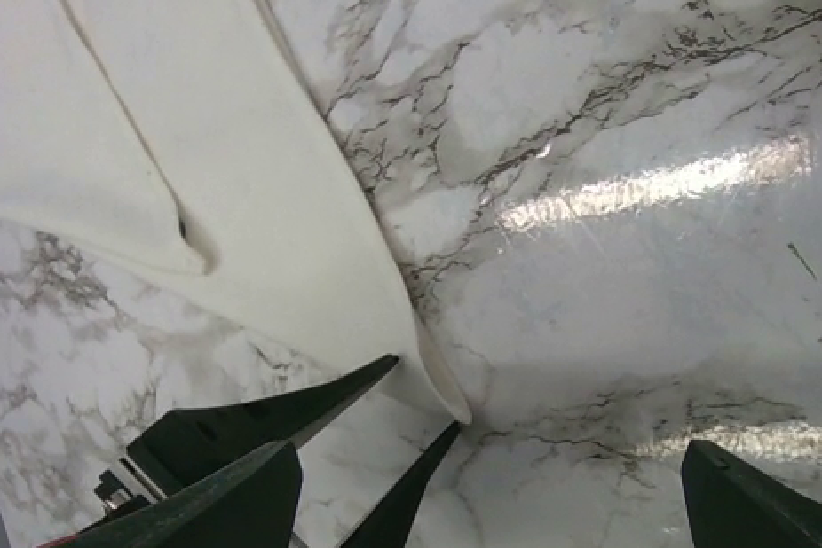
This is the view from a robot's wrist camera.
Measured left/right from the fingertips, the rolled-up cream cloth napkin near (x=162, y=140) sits 19.3 cm left.
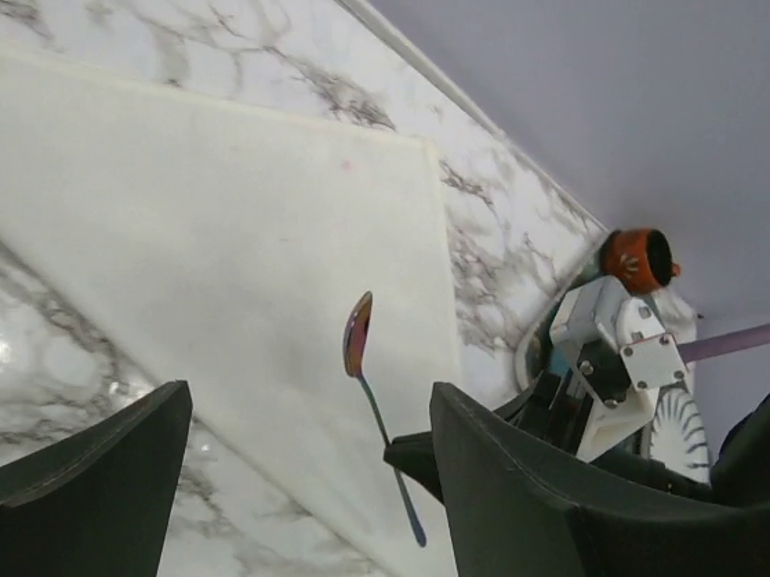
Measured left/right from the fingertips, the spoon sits 2.3 cm right.
